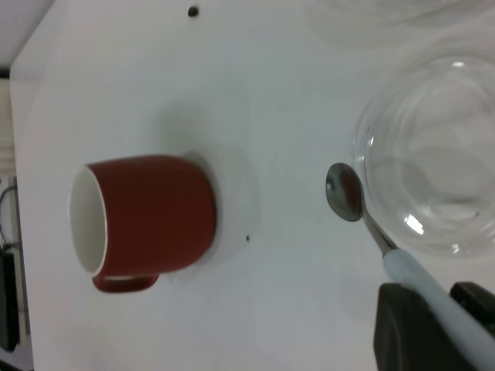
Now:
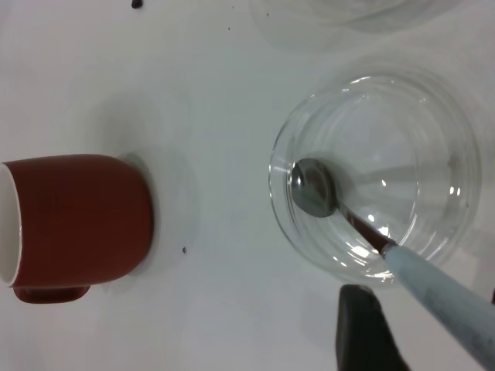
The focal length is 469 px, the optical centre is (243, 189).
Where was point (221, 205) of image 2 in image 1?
[283, 195]
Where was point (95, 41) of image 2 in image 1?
[152, 50]
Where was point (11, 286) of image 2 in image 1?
[96, 275]
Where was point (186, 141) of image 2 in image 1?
[247, 139]
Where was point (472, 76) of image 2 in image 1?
out of view
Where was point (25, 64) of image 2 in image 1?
[82, 74]
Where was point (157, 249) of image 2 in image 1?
[221, 239]
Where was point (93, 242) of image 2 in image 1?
[167, 234]
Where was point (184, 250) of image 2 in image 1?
[247, 238]
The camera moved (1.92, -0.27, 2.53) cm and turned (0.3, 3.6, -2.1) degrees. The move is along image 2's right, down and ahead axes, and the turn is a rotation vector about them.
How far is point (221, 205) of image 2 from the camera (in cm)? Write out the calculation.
In image 1: (283, 195)
Lens distortion: small
Corrected for the turn = (283, 195) rotated by (-0.3, -3.6, 2.1) degrees = (253, 198)
Parallax in x = 253 - 221 = 32 px
Pixels from centre = 253 - 243 = 10 px
Depth = (focal length * move right - pixels from centre * move ahead) / parallax = (469 * 1.92 - 10 * 2.53) / 32 = (900.48 - 25.3) / 32 = 875.18 / 32 = 27.3 cm
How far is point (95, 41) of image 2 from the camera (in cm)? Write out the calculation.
In image 1: (152, 50)
Lens distortion: small
Corrected for the turn = (152, 50) rotated by (-0.3, -3.6, 2.1) degrees = (126, 47)
Parallax in x = 126 - 95 = 31 px
Pixels from centre = 126 - 243 = -117 px
Depth = (focal length * move right - pixels from centre * move ahead) / parallax = (469 * 1.92 - (-117) * 2.53) / 31 = (900.48 - (-296.01)) / 31 = 1196.49 / 31 = 38.6 cm
